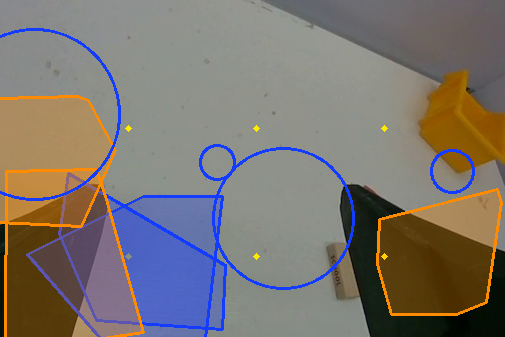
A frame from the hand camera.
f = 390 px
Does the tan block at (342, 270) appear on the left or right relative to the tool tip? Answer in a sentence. To center on the tan block at (342, 270), the arm must translate right.
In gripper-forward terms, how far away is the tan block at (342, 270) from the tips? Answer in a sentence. Along the tool axis, the tan block at (342, 270) sits beyond the tool tip by 10.6 centimetres.
